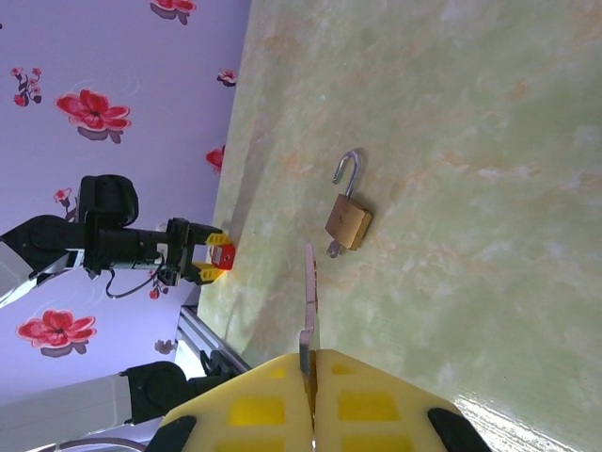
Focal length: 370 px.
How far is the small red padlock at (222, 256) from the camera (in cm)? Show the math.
Actual size: about 3.7 cm
Endpoints: (222, 245), (222, 268)
Apparent size = 268 - 245 = 23 px
Distance = focal length * actual size / apparent size = 370 * 3.7 / 23 = 59.5 cm
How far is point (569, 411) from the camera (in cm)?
19.5
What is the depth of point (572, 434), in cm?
19.3
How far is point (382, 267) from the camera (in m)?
0.323
